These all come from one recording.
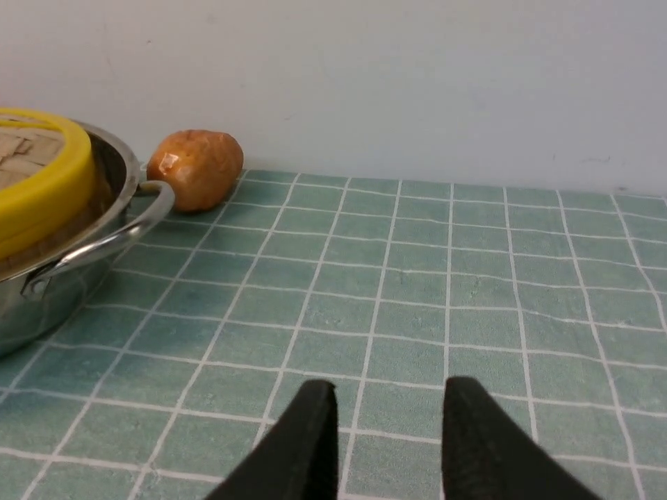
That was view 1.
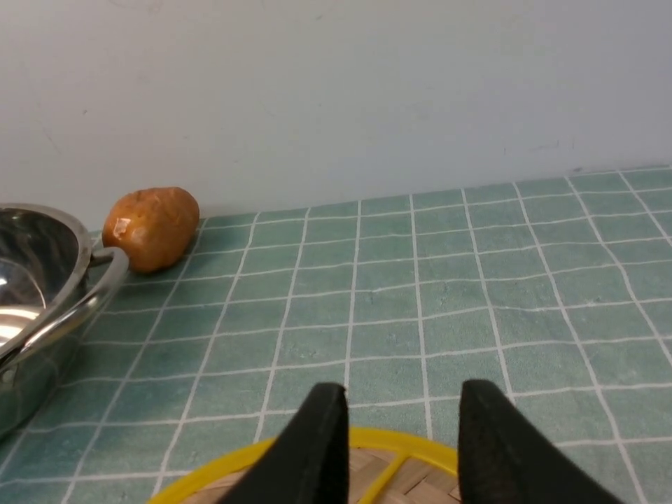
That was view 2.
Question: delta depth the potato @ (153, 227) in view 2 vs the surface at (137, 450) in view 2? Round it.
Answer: 13 cm

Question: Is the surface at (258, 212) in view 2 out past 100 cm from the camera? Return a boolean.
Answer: false

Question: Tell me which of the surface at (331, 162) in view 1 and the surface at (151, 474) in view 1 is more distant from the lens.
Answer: the surface at (331, 162) in view 1

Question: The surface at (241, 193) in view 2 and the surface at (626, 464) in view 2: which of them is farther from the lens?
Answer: the surface at (241, 193) in view 2

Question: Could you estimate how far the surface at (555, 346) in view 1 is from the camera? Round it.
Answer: 36 cm

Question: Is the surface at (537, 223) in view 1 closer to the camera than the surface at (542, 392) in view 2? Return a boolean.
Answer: false

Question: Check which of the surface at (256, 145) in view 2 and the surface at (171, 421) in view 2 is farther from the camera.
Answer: the surface at (256, 145) in view 2

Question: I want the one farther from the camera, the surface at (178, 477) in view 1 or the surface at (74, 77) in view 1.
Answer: the surface at (74, 77) in view 1

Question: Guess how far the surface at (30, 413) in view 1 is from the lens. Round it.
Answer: 32 cm

